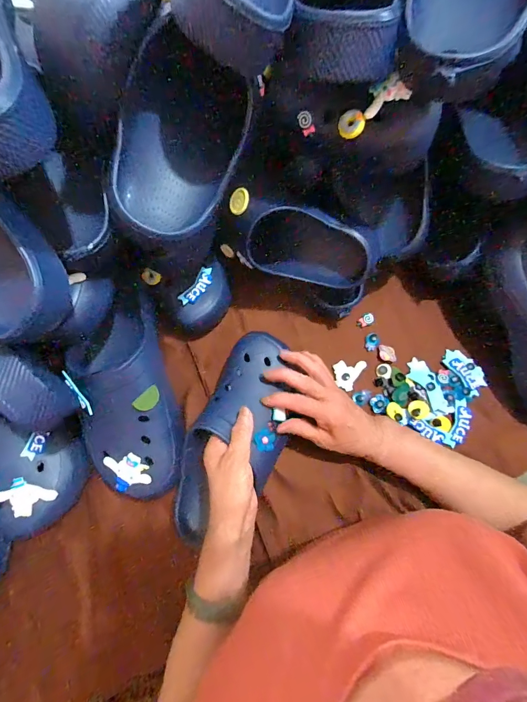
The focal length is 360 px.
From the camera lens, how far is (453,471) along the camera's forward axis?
0.415m

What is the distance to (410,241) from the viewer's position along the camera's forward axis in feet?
1.456

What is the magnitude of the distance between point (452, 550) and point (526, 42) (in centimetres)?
53.1

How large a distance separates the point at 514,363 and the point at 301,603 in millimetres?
385

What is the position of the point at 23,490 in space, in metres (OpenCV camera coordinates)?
(-0.265, 0.154, 0.396)

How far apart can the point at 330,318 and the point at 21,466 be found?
0.427m

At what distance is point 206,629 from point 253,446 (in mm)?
181

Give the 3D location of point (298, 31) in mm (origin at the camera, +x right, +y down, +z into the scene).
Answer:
(30, -270, 302)

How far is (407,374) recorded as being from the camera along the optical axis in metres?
0.486

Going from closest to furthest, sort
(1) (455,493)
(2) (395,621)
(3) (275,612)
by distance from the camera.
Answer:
(2) (395,621)
(3) (275,612)
(1) (455,493)

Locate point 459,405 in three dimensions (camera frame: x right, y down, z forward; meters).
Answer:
(0.255, 0.072, 0.467)

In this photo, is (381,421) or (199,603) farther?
(381,421)

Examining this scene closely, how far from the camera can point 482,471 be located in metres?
0.414

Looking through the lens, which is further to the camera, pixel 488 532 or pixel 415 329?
pixel 415 329

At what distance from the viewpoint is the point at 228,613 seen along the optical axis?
0.357 meters

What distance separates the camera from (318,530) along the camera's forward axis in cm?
44.1

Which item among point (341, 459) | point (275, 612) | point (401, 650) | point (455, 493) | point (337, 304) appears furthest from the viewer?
point (337, 304)

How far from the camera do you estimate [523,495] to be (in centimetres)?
39.0

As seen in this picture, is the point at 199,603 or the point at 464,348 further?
the point at 464,348

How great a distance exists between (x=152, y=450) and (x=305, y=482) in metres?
0.194

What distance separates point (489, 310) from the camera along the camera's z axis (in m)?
0.457

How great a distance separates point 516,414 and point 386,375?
0.176 m

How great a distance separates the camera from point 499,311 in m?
0.447
